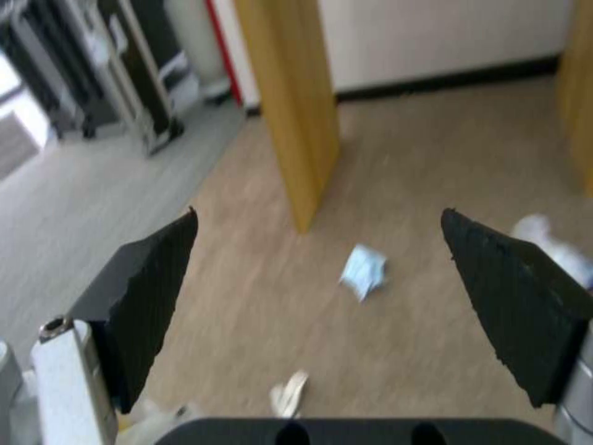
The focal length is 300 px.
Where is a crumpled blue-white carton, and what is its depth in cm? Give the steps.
Position in the image: (364, 278)
Opposite edges: (345, 264), (382, 283)
Size in the image = √((382 - 345)² + (283 - 264)²) = 42 px
Physical size ≈ 9.4 cm
Depth = focal length · physical size / size in the image = 300 · 9.4 / 42 = 67.1 cm
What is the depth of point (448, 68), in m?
1.069
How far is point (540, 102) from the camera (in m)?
0.893
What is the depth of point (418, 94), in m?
1.150
